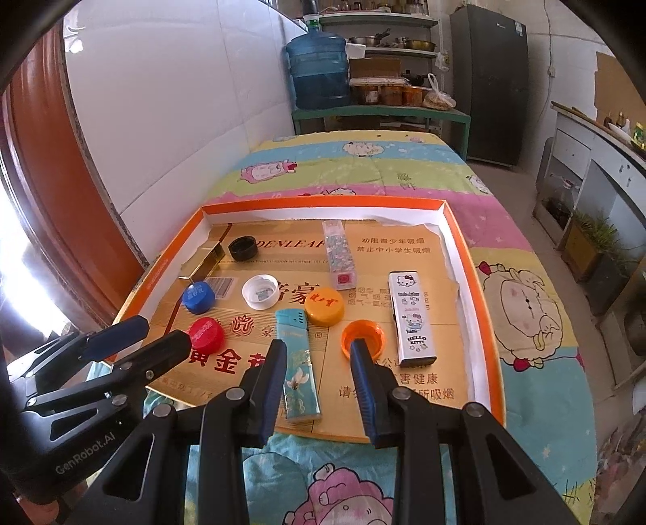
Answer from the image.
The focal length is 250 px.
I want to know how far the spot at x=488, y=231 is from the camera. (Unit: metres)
0.247m
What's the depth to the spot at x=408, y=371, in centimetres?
15.4cm
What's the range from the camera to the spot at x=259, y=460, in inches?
4.9in
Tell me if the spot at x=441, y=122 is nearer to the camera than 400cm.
yes
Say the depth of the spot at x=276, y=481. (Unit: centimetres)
11.3cm
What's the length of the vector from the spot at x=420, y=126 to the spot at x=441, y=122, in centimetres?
49.2cm
